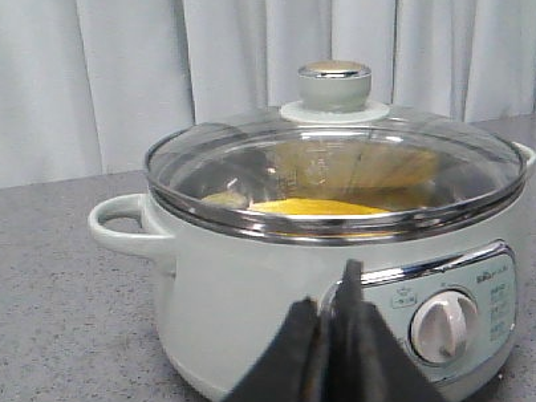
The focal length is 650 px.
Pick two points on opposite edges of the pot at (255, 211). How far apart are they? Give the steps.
True size ~ 24.5 cm
Edges: (92, 230), (526, 230)
Size in the image = 526 - 92 = 434 px
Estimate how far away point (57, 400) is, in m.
0.414
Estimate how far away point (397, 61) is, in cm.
91.4
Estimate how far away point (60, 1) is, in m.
0.710
